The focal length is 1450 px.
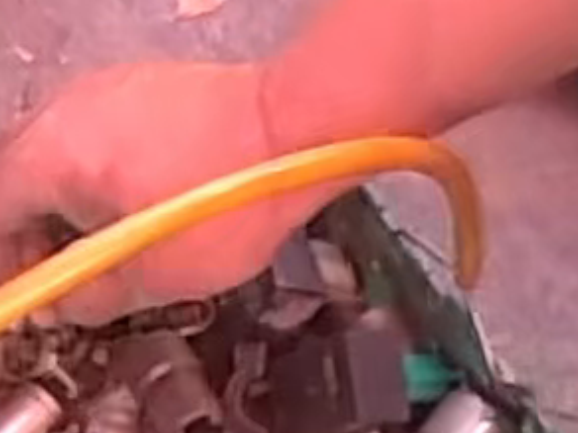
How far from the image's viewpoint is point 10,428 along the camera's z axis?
23.52 inches

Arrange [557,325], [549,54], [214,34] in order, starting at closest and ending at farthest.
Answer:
[549,54], [557,325], [214,34]

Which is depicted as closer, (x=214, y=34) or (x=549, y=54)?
(x=549, y=54)

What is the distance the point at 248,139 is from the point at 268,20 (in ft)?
1.089

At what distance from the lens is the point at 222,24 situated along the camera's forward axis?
2.624 ft

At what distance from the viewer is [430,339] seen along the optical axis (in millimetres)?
579

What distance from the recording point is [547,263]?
2.256 ft

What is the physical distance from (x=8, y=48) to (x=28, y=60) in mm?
14

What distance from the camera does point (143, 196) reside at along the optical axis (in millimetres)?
489

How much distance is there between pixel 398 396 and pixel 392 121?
0.121 metres

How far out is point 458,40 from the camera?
1.440 ft

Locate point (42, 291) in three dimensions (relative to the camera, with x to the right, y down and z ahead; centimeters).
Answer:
(-6.5, 2.0, 38.0)

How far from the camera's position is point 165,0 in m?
0.804

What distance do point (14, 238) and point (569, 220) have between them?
28.9 centimetres

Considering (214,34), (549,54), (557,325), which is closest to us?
(549,54)

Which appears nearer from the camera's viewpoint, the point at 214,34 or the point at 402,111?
the point at 402,111

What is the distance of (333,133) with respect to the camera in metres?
0.470

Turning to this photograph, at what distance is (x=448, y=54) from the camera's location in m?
0.443

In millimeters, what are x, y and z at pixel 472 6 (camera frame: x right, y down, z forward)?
(53, -61, 432)

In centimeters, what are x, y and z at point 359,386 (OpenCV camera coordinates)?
(2.6, 6.3, 53.7)

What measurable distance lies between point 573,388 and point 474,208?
0.200m

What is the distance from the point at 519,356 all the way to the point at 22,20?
32.6cm
